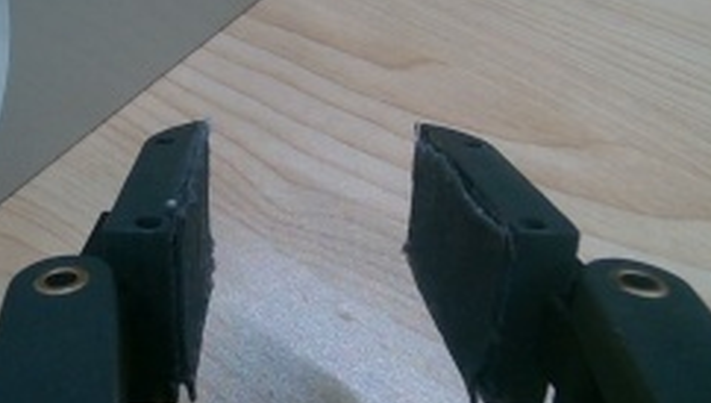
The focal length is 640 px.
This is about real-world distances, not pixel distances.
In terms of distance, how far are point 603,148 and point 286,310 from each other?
0.103m

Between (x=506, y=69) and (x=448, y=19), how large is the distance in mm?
27

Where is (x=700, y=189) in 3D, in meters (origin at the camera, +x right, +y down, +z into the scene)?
(0.089, -0.004, 0.183)

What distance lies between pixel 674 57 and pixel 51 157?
0.193m

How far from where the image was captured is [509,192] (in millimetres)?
84

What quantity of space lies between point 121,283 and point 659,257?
0.448 ft

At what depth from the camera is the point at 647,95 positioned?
0.203 meters

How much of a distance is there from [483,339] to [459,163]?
2.4cm

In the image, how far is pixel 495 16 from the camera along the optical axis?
21.4cm

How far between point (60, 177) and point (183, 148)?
0.231 feet

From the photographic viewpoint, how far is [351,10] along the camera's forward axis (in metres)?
0.201

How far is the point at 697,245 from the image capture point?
0.558 feet

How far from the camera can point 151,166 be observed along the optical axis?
8.3cm

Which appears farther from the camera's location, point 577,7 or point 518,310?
point 577,7

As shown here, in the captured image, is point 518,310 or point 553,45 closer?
point 518,310

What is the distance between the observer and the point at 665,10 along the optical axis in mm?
236

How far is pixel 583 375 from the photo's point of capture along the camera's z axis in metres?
0.074

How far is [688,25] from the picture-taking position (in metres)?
0.232

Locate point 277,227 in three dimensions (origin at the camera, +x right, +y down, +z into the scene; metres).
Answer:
(-0.018, 0.006, 0.146)

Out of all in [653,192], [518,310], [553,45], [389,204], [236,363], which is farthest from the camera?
[553,45]

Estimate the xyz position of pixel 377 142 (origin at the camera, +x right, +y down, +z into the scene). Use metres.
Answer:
(0.005, -0.016, 0.169)

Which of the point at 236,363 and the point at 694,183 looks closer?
the point at 236,363

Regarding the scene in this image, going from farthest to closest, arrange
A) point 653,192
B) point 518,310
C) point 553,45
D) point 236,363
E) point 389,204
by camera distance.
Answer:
1. point 553,45
2. point 653,192
3. point 389,204
4. point 236,363
5. point 518,310
